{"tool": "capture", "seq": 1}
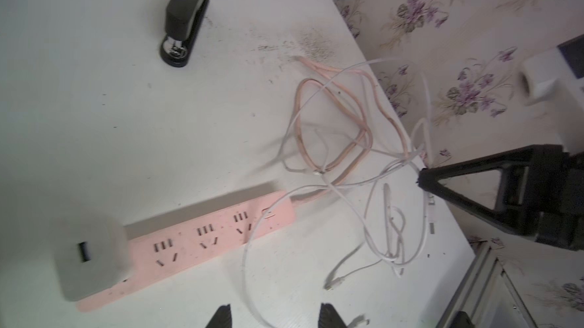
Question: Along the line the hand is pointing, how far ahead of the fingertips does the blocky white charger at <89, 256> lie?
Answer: Approximately 5.3 centimetres.

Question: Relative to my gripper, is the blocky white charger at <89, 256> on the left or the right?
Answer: Left.

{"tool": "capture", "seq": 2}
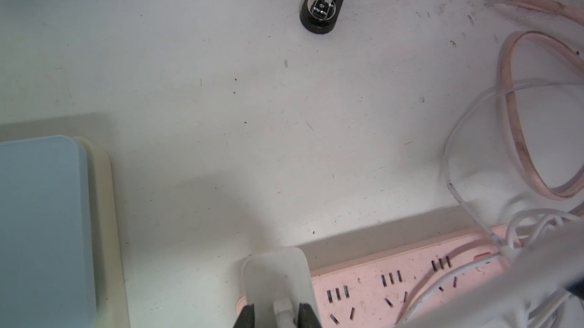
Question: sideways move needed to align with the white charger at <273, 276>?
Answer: 0.2 centimetres to the left.

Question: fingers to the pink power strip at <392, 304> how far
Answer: Approximately 10.9 centimetres.

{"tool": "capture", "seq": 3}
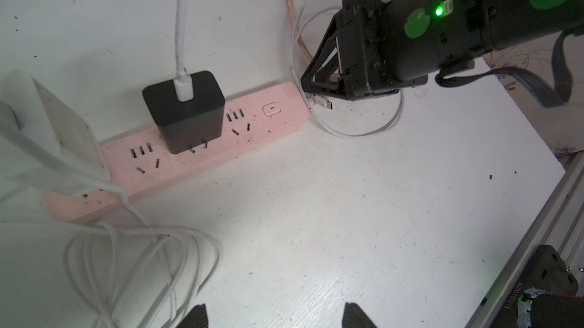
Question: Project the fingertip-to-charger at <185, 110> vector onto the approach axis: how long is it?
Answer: Approximately 9.2 centimetres.

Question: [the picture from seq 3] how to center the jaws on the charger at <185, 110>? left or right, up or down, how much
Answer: 6.0 centimetres to the left / 6.6 centimetres up.

